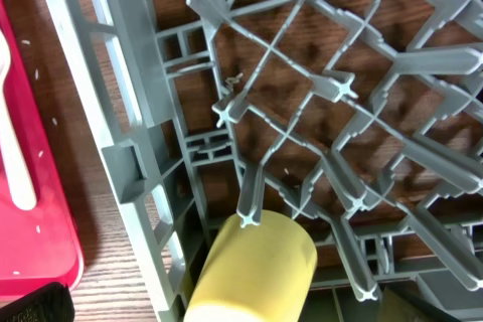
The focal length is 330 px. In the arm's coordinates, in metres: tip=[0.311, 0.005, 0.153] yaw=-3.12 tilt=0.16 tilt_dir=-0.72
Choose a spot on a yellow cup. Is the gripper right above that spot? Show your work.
Yellow cup: pixel (251, 287)
Spot straight below the gripper: (241, 195)
Error right in the picture ≈ 0.007 m
Error up in the picture ≈ -0.048 m
Picture right, in the arm's axes = (cos(yaw), sin(yaw)) = (cos(-3.12), sin(-3.12)) = (-1.000, -0.022)
Picture up, in the arm's axes = (-sin(yaw), cos(yaw)) = (0.022, -1.000)
Move = error right × picture right + error up × picture up = 0.007 × (-1.000, -0.022) + (-0.048) × (0.022, -1.000) = (-0.008, 0.048) m
New position = tip + move = (0.311, 0.005) + (-0.008, 0.048) = (0.303, 0.053) m
Distance to move = √((-0.008)² + 0.048²) = 0.049 m
Lined up (within 0.02 m)? 0.049 ≥ 0.02, so no
